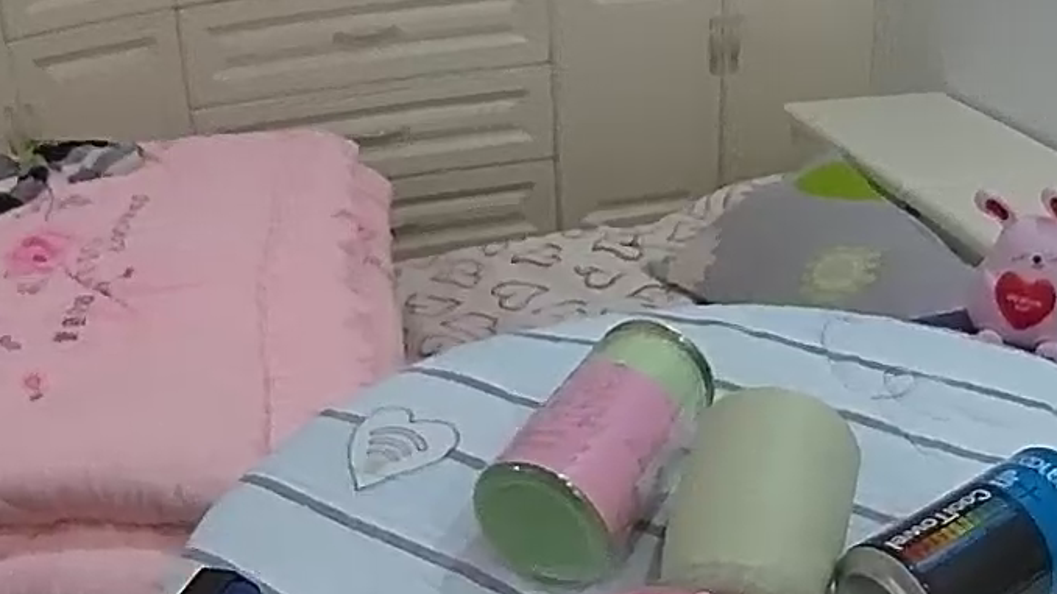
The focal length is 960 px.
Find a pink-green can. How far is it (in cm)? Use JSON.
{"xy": [593, 471], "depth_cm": 39.8}
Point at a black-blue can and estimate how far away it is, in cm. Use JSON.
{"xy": [975, 554], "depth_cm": 34.6}
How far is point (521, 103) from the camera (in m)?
2.059
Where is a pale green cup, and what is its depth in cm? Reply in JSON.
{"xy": [760, 523], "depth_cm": 36.5}
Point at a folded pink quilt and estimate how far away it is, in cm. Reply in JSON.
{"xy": [31, 398], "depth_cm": 79.1}
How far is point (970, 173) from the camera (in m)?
1.567
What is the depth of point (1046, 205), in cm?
81.5
